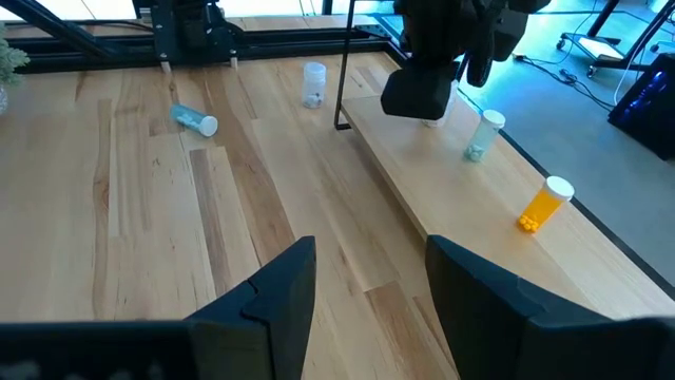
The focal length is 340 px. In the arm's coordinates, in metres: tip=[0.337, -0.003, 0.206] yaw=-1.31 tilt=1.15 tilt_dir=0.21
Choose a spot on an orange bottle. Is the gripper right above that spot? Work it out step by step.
Orange bottle: pixel (556, 193)
Going straight down, the gripper lands: below the picture
Gap right in the picture ≈ 0.200 m
Gap up in the picture ≈ 0.158 m
Picture right, in the arm's axes = (cos(yaw), sin(yaw)) = (cos(-1.31), sin(-1.31)) = (0.258, -0.966)
Picture up, in the arm's axes = (-sin(yaw), cos(yaw)) = (0.966, 0.258)
Move = gap right * picture right + gap up * picture up = 0.200 * (0.258, -0.966) + 0.158 * (0.966, 0.258) = (0.204, -0.152) m
Target = tip + move = (0.337, -0.003) + (0.204, -0.152) = (0.541, -0.155) m
Distance to move = sqrt(0.204^2 + (-0.152)^2) = 0.254 m
Lined up (within 0.02 m)? 0.254 >= 0.02, so no
